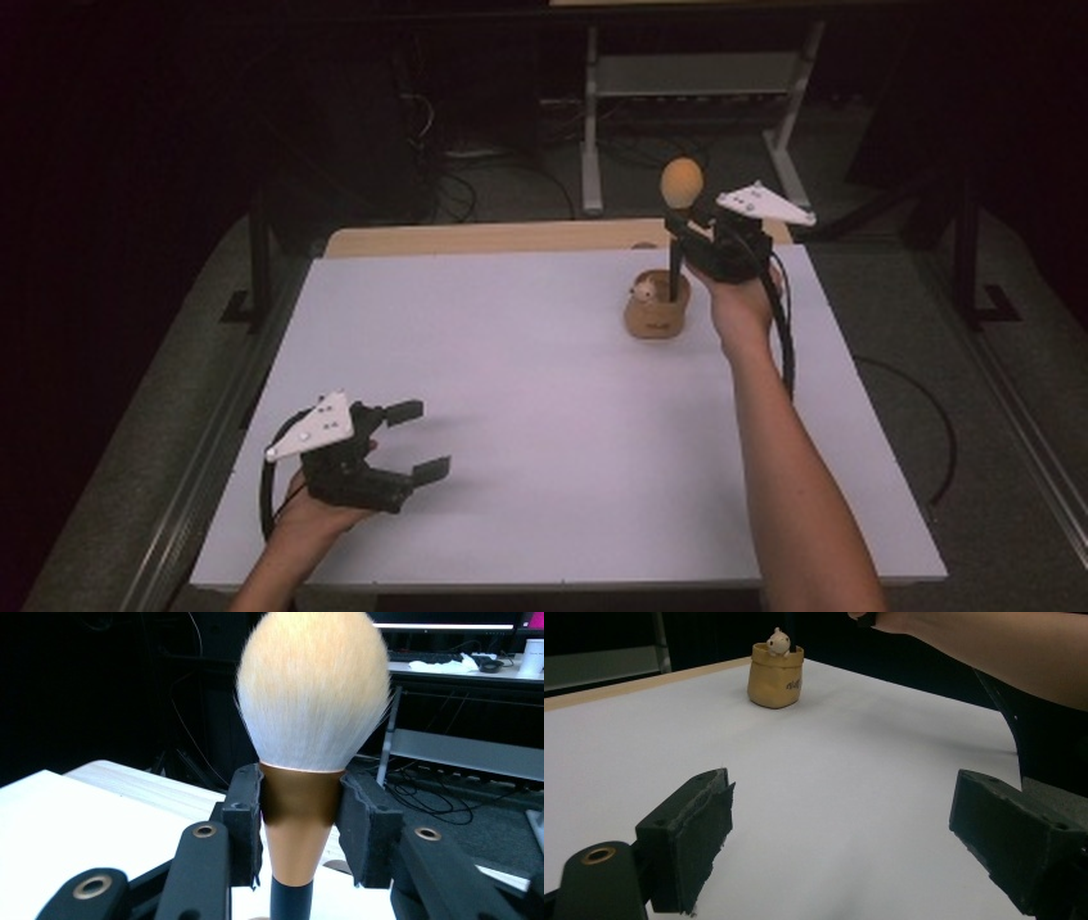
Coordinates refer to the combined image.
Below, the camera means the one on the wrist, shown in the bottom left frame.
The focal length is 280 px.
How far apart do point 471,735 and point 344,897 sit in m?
1.437

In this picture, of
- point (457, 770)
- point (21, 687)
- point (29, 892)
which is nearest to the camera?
point (29, 892)

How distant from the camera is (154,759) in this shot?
1.392m

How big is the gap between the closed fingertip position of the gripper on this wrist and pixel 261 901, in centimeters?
20.7

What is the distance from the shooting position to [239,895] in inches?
11.11

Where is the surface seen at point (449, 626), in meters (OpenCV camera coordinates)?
(0.701, -0.548, 1.089)

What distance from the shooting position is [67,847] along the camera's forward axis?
1.123 ft

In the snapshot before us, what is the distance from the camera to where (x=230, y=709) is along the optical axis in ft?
4.192

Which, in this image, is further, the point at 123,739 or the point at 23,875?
the point at 123,739

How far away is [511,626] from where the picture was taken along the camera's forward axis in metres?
1.030

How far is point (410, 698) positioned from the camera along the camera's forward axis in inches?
52.63

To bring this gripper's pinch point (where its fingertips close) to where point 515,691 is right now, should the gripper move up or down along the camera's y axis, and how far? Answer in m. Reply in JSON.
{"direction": "up", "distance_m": 0.211}

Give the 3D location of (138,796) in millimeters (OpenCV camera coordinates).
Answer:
(-222, 51, 466)

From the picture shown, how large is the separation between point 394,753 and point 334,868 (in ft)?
4.248

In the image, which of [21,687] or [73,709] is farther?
[73,709]

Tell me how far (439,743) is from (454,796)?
1.285ft

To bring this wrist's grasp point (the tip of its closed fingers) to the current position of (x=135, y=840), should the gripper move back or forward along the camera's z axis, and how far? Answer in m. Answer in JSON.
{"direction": "forward", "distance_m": 0.238}

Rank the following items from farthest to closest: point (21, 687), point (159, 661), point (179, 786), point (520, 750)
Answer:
1. point (520, 750)
2. point (159, 661)
3. point (21, 687)
4. point (179, 786)

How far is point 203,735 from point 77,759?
1.744 ft

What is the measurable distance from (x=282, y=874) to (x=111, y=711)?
4.087 feet

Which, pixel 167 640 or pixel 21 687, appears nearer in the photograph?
pixel 21 687

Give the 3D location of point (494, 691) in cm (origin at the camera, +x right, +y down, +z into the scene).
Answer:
(62.1, -20.9, 77.1)

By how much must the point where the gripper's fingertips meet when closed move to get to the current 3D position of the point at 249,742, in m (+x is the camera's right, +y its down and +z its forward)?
(-0.115, -0.119, 1.227)

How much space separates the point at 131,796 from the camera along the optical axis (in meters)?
0.467

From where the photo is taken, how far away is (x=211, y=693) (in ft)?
4.127

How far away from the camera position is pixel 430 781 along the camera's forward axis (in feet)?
5.509

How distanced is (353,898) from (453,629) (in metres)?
1.242
